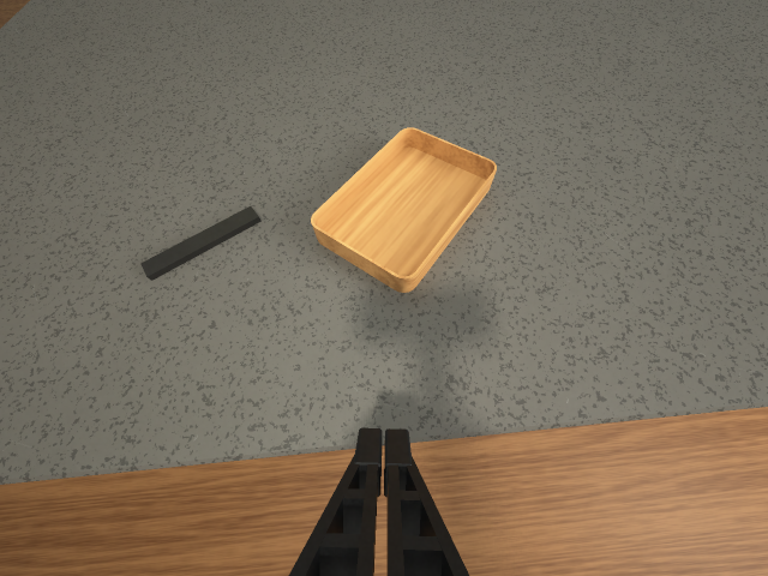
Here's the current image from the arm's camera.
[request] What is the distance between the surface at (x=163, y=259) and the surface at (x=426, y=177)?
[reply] 20 cm
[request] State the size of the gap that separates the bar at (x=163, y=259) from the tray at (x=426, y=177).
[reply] 4 cm
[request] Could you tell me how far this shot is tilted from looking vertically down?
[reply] 28°
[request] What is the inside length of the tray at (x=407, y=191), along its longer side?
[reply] 12 cm
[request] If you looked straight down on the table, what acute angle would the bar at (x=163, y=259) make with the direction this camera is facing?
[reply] 55°
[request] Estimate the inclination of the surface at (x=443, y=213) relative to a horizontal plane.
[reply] 0°
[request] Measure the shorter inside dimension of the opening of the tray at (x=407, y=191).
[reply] 8 cm
